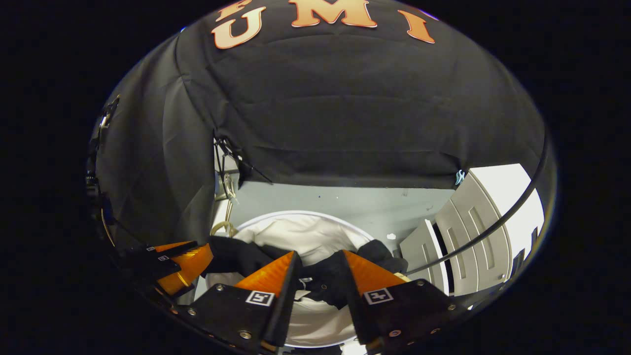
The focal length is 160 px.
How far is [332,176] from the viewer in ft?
3.572

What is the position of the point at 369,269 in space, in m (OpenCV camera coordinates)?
(0.043, 0.082, 0.104)

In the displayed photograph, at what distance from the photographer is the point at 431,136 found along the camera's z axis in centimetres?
71.7

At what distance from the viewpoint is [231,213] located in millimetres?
1019

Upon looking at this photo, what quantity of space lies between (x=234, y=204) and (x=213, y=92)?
35.48 inches

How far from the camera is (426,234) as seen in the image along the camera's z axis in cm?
50.5

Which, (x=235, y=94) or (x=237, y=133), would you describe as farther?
(x=237, y=133)

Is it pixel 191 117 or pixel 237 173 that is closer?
pixel 191 117

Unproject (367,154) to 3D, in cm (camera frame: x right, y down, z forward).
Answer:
(30.1, -18.0, 90.2)

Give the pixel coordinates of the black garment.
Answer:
(323, 281)

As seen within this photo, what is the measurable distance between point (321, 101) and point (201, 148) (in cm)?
76.0

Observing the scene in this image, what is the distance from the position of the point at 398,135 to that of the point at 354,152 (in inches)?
11.18

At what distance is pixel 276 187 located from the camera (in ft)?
3.858

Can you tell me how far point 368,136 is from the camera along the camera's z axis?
79.7 cm

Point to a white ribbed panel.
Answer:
(458,231)

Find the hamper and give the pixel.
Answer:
(300, 231)

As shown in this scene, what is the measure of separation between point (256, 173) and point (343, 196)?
673mm

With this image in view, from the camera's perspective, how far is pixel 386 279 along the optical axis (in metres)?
0.086

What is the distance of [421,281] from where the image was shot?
0.208 feet

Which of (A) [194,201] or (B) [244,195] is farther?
(B) [244,195]

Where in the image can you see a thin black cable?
(493, 227)
